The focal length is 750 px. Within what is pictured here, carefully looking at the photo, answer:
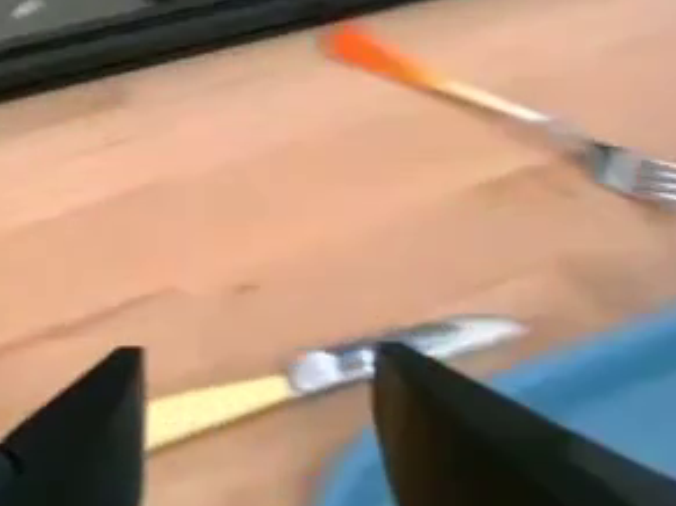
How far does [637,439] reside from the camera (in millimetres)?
317

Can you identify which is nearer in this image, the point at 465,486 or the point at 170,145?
the point at 465,486

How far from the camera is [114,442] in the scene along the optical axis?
80 mm

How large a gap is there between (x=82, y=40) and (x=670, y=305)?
281mm

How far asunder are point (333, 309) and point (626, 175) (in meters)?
0.167

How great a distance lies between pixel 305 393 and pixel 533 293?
114mm

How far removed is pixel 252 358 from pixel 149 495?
0.064 meters

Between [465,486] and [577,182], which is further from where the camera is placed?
[577,182]

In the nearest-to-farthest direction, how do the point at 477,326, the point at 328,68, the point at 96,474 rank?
1. the point at 96,474
2. the point at 477,326
3. the point at 328,68

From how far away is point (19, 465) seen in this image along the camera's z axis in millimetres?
66

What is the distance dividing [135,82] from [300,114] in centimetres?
7.9

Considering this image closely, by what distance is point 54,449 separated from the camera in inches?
2.74

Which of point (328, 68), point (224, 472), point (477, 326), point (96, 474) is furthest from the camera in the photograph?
point (328, 68)

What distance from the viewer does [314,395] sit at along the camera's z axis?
0.945 feet

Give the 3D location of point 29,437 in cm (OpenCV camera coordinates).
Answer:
(-3.1, 1.9, 7.2)

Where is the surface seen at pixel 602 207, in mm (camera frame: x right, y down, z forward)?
(117, -21, 374)

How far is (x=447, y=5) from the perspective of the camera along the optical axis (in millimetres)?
420

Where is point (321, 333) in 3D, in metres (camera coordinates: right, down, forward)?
(-0.008, 0.032, 0.303)

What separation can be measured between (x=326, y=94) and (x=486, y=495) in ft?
1.004

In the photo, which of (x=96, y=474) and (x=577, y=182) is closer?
(x=96, y=474)

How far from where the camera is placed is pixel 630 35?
0.441 metres

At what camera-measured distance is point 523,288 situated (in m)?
0.340

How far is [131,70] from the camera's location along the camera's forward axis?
0.343 meters
